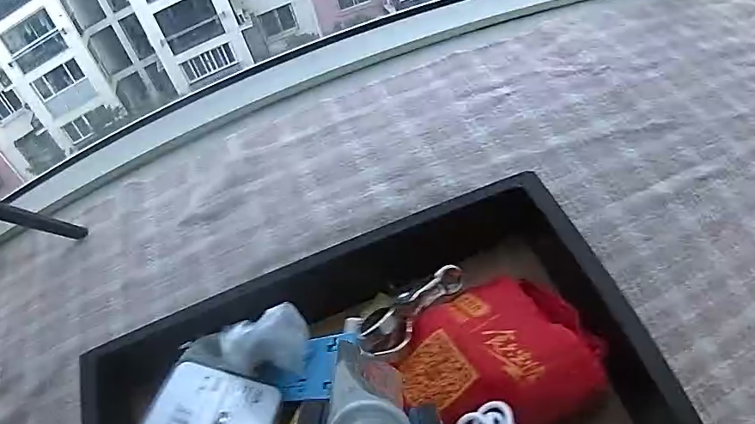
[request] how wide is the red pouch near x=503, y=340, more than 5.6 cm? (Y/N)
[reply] Y.
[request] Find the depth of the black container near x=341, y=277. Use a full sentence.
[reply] In this image, the depth of the black container near x=341, y=277 is roughly 32.6 cm.
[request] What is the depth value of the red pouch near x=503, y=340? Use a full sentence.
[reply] From where the picture was taken, the red pouch near x=503, y=340 is about 26.2 cm away.
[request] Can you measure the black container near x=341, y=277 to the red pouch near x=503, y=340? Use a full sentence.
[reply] Between the black container near x=341, y=277 and the red pouch near x=503, y=340, the distance is 11.2 cm.
